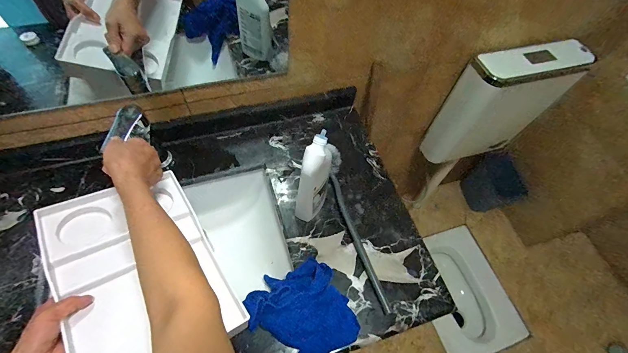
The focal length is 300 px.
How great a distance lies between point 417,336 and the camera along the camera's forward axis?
3.976 feet

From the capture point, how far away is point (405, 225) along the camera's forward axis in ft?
2.098

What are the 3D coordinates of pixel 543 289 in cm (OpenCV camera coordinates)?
(100.4, 49.5, 131.7)

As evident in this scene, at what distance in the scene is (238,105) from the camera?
691 millimetres

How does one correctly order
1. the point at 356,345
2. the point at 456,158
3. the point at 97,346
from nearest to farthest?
the point at 97,346, the point at 356,345, the point at 456,158

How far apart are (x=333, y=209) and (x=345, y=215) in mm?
28

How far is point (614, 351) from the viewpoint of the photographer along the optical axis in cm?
117.0

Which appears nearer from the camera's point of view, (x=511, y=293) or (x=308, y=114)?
(x=308, y=114)

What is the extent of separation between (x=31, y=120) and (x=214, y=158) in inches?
12.72

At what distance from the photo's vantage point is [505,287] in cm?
139.1

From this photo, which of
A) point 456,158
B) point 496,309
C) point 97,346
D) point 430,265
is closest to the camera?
point 97,346

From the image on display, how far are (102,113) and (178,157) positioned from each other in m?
0.162

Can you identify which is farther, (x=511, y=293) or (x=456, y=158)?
(x=511, y=293)

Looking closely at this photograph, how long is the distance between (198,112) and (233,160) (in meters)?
0.130

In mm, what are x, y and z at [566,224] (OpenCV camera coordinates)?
(1115, 213, 1332)

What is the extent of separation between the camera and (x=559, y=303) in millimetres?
1271

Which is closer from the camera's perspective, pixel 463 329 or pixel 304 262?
pixel 304 262

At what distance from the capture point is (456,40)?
0.734 metres

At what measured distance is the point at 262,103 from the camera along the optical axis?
2.306 feet

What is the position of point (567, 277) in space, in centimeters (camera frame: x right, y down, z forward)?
(108.6, 43.5, 129.1)

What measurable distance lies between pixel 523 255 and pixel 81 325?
1.630 m

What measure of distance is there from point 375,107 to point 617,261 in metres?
1.227

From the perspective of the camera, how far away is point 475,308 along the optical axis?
53.84 inches
